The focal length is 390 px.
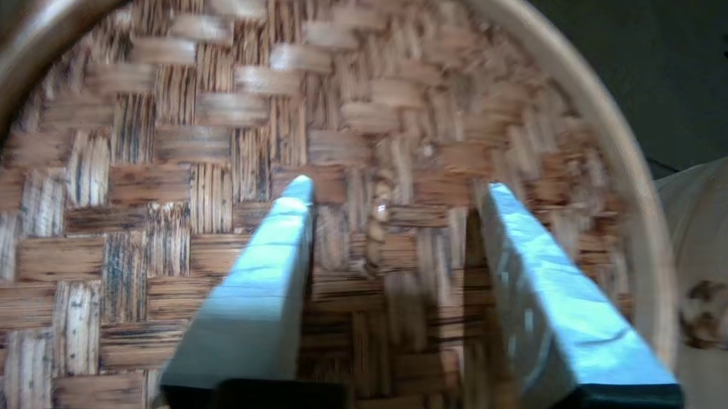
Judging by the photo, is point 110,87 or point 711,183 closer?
point 110,87

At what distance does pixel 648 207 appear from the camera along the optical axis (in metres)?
0.17

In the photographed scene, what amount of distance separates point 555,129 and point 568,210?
3.9cm

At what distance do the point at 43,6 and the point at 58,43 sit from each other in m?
0.01

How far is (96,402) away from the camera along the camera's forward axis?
10.7 cm

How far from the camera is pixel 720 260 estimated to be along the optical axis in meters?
0.16

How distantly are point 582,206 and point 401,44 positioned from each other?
0.346ft

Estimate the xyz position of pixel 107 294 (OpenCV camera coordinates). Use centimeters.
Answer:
(-7.4, 2.6, 11.2)

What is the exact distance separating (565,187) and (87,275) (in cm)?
18.0

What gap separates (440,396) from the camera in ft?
0.42

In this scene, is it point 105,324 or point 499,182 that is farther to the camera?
point 499,182

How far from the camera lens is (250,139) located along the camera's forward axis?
0.13 meters

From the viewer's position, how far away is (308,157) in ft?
0.44

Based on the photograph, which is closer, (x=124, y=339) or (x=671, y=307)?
(x=124, y=339)

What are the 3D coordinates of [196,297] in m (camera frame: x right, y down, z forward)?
(-0.050, 0.028, 0.116)

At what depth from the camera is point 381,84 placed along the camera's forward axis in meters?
0.15

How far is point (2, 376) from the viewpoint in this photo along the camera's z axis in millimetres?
104

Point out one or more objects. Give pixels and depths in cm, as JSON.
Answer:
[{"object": "lid", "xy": [162, 168], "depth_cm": 12.3}]
